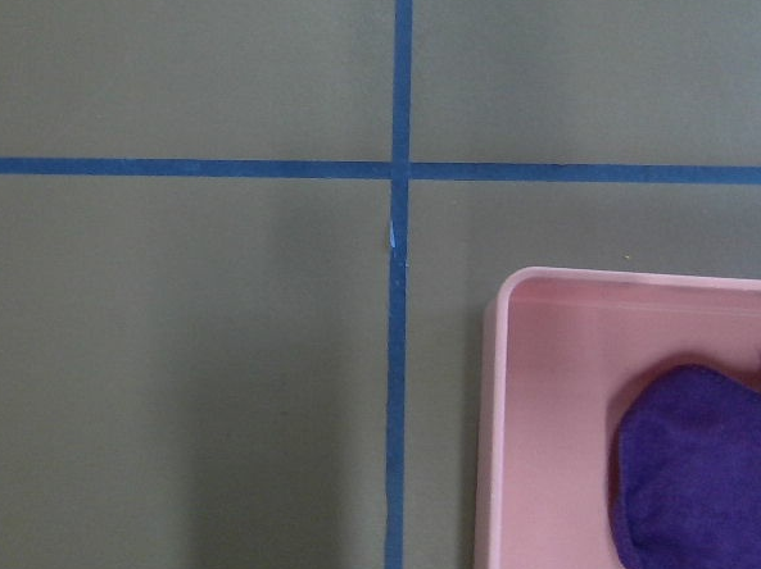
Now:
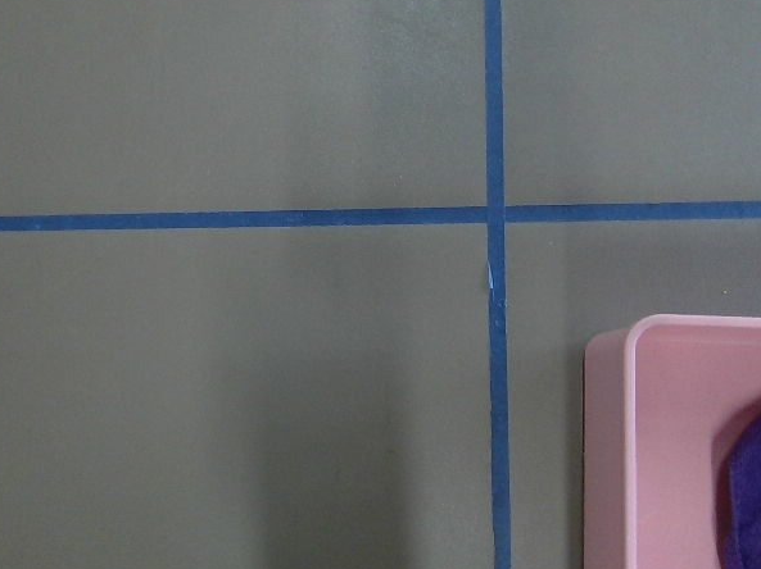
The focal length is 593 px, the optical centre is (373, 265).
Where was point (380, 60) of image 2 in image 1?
[286, 5]
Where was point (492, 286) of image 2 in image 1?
[393, 245]
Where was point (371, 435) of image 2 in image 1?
[264, 396]
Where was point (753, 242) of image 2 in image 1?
[658, 207]
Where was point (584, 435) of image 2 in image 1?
[480, 398]
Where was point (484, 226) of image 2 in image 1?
[388, 182]
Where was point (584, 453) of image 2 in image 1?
[479, 416]
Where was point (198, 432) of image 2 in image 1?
[82, 391]
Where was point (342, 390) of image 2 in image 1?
[235, 349]
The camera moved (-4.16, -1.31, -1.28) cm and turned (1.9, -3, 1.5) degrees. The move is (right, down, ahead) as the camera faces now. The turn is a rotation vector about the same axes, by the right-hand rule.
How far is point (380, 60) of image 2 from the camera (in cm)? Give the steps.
Match in image 1: (286, 5)
Lens distortion: small
Corrected for the turn = (286, 5) rotated by (-1.9, 3, -1.5) degrees = (312, 32)
Parallax in x = 312 - 380 = -68 px
Pixels from centre = 312 - 373 = -61 px
Depth = (focal length * move right - pixels from centre * move ahead) / parallax = (593 * (-4.16) - (-61) * (-1.28)) / (-68) = (-2466.88 - 78.08) / (-68) = -2544.96 / (-68) = 37.4 cm
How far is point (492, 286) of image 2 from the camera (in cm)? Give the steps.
Match in image 1: (393, 245)
Lens distortion: small
Corrected for the turn = (393, 245) rotated by (-1.9, 3, -1.5) degrees = (424, 264)
Parallax in x = 424 - 492 = -68 px
Pixels from centre = 424 - 373 = 51 px
Depth = (focal length * move right - pixels from centre * move ahead) / parallax = (593 * (-4.16) - 51 * (-1.28)) / (-68) = (-2466.88 - (-65.28)) / (-68) = -2401.6 / (-68) = 35.3 cm
